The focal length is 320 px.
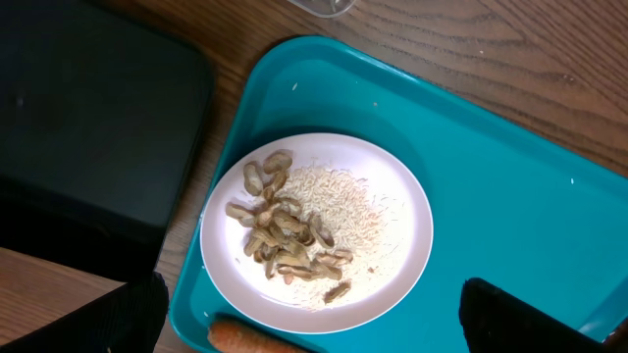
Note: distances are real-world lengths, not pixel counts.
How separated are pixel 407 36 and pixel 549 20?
4.01 inches

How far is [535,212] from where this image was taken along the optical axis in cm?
27.8

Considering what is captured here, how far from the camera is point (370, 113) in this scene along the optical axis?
0.24 metres

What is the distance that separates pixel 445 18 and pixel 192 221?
249 millimetres

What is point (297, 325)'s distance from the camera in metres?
0.29

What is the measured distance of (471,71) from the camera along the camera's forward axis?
234 millimetres

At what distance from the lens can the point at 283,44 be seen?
211 mm

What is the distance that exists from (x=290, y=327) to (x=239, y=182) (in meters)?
0.14

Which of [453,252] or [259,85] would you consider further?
[453,252]

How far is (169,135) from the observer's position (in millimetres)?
238

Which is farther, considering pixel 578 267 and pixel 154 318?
pixel 578 267

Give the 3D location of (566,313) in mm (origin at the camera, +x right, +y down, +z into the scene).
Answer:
(257, 139, 323)

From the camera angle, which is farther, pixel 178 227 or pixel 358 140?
pixel 178 227

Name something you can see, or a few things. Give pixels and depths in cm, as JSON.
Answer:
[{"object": "plate", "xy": [393, 235], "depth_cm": 27.7}]

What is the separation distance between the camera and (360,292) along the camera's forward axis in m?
0.29

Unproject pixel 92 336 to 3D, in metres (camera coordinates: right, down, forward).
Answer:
(-0.046, 0.033, 0.065)

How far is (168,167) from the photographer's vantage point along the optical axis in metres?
0.25

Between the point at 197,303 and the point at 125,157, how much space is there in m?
0.15
